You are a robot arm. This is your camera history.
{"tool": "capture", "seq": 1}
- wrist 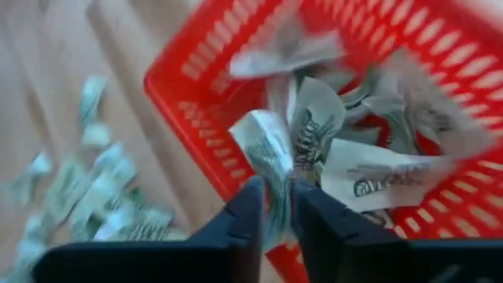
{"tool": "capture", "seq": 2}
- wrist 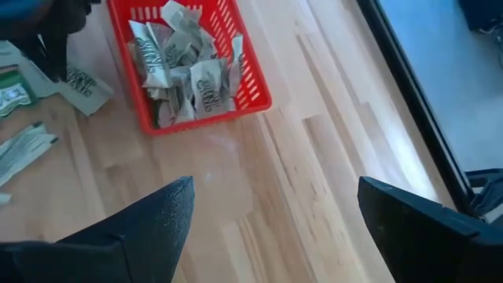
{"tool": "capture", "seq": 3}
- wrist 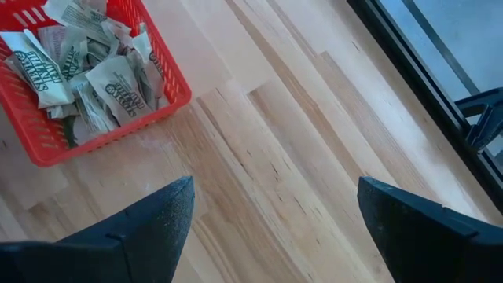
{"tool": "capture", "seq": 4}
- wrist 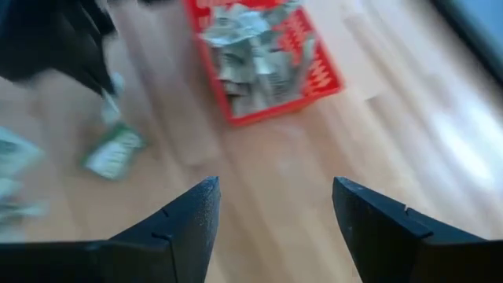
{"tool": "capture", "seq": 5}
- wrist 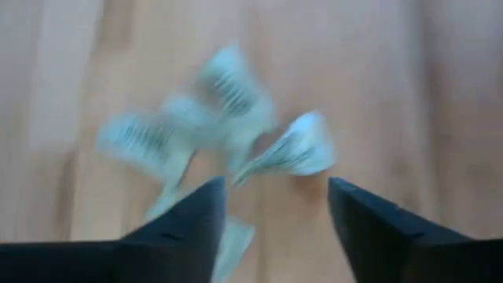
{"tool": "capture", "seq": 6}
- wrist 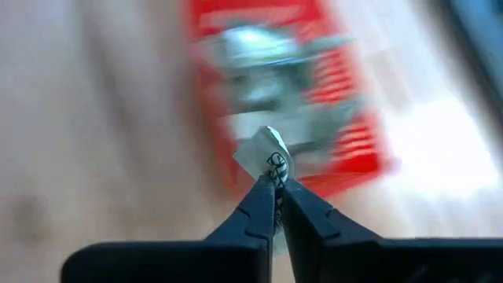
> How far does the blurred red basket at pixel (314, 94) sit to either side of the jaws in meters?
0.034 m right
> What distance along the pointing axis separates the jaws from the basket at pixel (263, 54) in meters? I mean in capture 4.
0.162 m
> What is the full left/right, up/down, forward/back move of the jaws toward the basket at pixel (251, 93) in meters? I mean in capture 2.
0.014 m left / 0.011 m up / 0.161 m forward
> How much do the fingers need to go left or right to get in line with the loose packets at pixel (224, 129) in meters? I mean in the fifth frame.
0.029 m left
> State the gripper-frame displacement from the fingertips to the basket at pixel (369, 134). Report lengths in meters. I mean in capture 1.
0.054 m right / 0.009 m up / 0.042 m forward
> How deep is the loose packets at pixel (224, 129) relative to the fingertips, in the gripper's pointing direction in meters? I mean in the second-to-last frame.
0.047 m
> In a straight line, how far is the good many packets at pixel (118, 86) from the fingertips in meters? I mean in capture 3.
0.169 m
